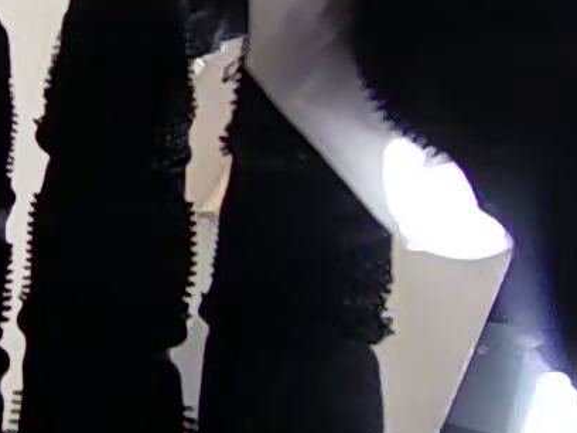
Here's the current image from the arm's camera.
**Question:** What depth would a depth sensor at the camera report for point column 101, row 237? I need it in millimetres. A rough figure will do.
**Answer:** Roughly 101mm

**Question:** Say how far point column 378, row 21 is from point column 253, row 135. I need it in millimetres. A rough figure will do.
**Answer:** Roughly 34mm

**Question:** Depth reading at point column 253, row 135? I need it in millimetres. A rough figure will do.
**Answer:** Roughly 116mm

